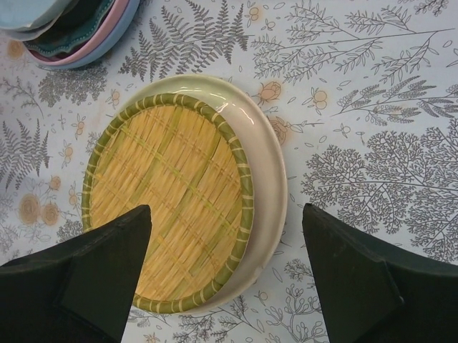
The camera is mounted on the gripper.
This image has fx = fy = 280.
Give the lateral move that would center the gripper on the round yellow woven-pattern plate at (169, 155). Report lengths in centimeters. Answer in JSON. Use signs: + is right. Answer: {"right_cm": -5.0}
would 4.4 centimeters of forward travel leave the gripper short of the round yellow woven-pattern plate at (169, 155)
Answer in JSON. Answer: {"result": true}
